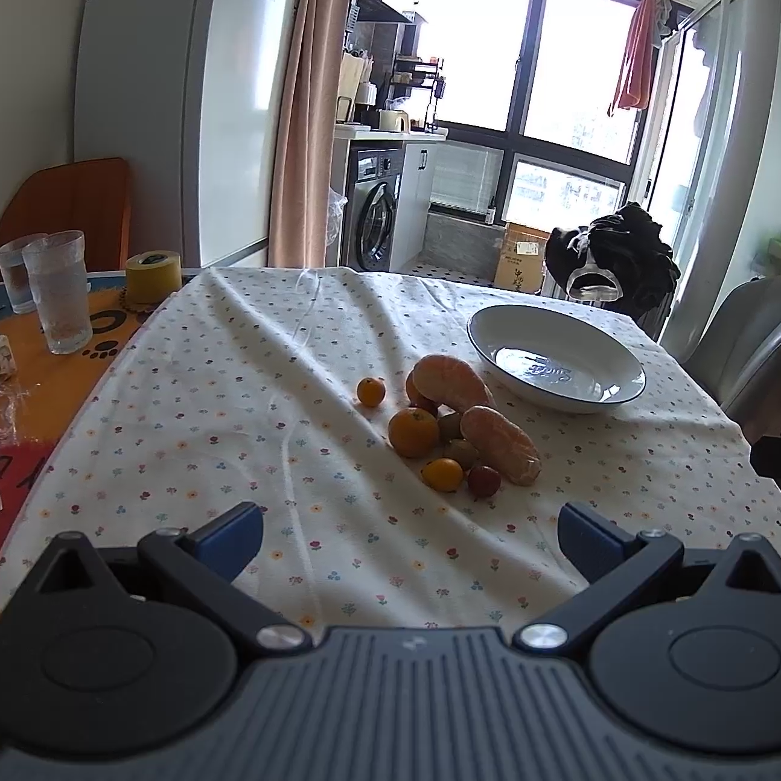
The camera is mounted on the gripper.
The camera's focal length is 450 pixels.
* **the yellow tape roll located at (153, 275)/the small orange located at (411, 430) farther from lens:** The yellow tape roll.
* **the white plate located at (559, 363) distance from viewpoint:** 50 cm.
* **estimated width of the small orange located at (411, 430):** 4 cm.
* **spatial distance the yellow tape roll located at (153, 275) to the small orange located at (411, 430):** 41 cm.
